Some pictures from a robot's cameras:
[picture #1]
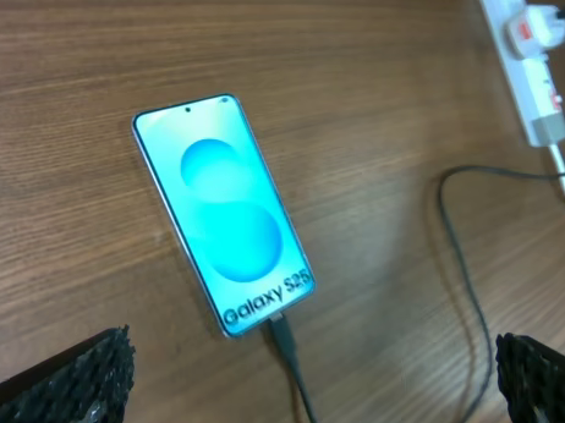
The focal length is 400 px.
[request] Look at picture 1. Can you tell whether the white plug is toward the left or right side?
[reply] right
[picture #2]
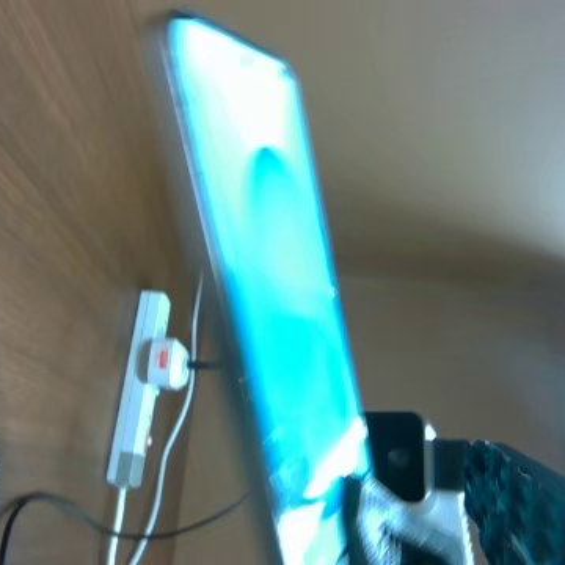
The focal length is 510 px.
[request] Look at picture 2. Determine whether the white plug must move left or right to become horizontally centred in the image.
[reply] right
